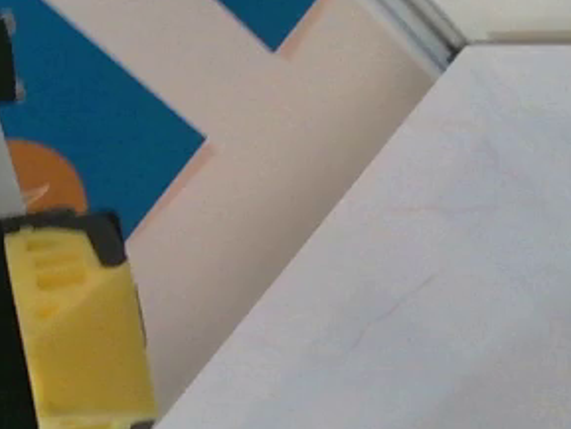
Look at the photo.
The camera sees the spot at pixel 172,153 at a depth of 79.4 cm.
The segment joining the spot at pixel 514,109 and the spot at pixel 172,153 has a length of 32.4 cm.
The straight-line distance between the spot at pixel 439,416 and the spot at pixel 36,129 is 46.3 cm.
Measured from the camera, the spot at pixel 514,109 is 67.6 cm away.
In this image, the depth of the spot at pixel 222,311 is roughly 84.6 cm.
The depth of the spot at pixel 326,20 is 82.7 cm.
